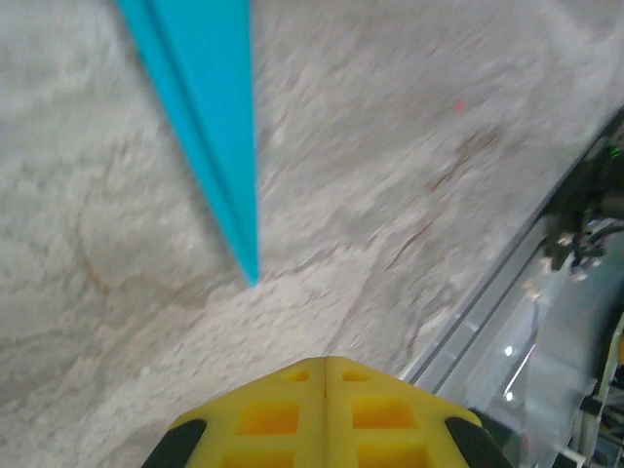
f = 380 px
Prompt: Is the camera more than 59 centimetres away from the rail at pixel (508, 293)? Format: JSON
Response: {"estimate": false}

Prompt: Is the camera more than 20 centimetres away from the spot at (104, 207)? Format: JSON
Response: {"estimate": false}

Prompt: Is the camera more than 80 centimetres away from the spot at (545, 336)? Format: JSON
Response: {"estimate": false}

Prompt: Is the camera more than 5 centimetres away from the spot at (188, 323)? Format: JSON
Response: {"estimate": true}

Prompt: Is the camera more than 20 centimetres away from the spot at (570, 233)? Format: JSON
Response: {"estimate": true}

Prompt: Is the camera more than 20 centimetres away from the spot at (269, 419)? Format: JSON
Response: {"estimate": false}

